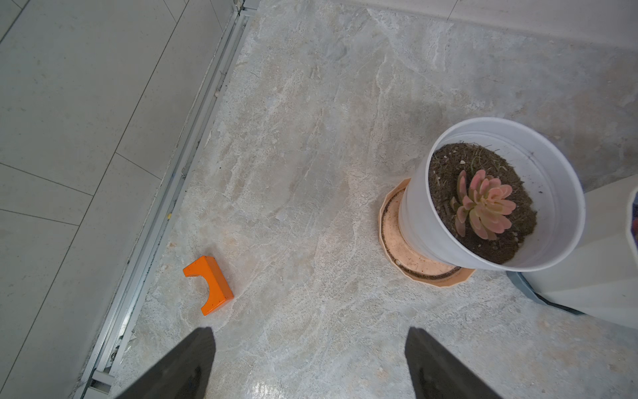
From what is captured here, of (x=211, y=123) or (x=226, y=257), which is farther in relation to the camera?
(x=211, y=123)

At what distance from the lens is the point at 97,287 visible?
301mm

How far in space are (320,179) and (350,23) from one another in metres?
0.283

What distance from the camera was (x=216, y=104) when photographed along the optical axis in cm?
36.6

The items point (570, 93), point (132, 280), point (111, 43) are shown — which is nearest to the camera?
point (111, 43)

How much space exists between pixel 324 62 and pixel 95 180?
365mm

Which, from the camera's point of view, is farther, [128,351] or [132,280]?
[132,280]

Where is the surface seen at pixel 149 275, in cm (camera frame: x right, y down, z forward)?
(-21.5, 8.2, 29.9)

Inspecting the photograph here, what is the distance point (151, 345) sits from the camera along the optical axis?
0.273 metres

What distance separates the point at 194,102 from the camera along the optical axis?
15.58 inches

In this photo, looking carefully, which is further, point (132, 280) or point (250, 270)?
point (132, 280)

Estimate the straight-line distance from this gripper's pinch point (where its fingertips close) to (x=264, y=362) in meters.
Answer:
0.219

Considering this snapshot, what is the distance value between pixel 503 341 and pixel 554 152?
8.34 inches

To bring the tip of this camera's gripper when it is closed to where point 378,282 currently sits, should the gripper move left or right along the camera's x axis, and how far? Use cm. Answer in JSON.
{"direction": "right", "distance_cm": 8.8}

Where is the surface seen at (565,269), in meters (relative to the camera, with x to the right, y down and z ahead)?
(0.253, 0.055, 0.219)

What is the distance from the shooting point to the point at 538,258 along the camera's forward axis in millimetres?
187

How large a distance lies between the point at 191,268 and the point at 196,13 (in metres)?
0.379

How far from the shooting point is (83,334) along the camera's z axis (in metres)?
0.294

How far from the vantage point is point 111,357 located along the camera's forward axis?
287mm

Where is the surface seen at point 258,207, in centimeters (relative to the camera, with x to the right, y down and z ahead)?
(-7.3, -0.2, 31.6)

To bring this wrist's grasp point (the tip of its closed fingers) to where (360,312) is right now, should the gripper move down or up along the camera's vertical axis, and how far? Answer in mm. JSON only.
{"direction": "down", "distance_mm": 71}

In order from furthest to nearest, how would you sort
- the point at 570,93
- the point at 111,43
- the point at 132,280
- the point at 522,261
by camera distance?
the point at 570,93
the point at 132,280
the point at 111,43
the point at 522,261

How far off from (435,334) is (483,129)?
0.224 m

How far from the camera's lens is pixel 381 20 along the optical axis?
0.395 m

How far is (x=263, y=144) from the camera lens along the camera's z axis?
34.1 centimetres

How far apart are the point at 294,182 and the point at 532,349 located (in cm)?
35.5

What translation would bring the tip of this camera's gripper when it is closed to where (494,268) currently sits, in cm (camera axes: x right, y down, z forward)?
(14.6, -0.7, 8.1)
